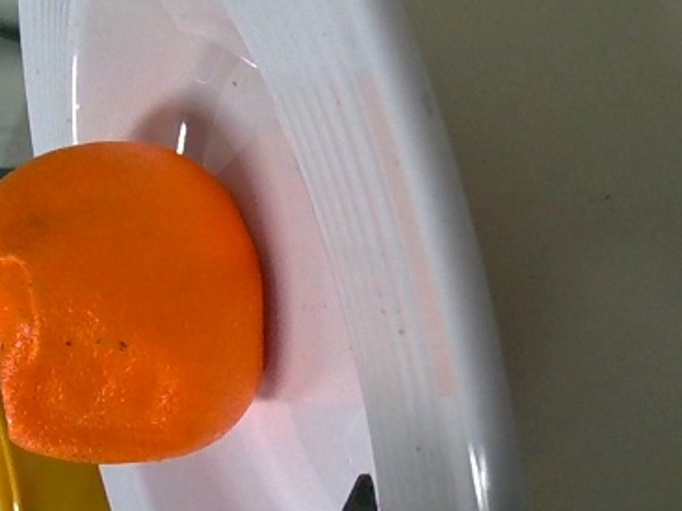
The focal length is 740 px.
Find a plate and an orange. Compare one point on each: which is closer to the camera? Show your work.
Plate: pixel (348, 171), depth ≈ 6.8 cm
Orange: pixel (116, 329), depth ≈ 13.5 cm
Comparison: 6.8 < 13.5
Closer: plate
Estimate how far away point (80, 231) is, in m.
0.14
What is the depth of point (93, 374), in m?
0.14
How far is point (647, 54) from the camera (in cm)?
8.9
